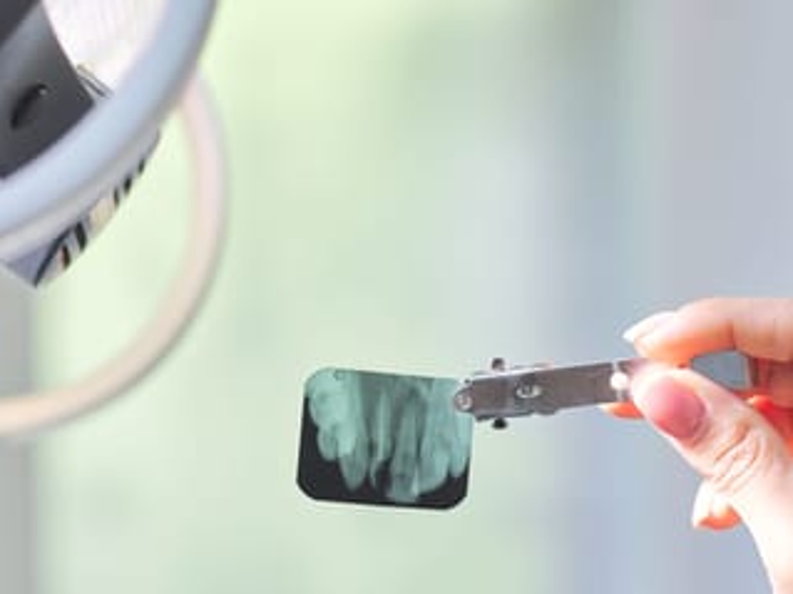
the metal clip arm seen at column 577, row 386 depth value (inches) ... 16.8
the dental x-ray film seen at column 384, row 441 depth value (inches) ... 17.4
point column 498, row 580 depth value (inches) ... 21.8
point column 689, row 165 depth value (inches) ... 22.0
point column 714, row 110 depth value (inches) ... 21.8
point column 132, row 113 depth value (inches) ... 11.5
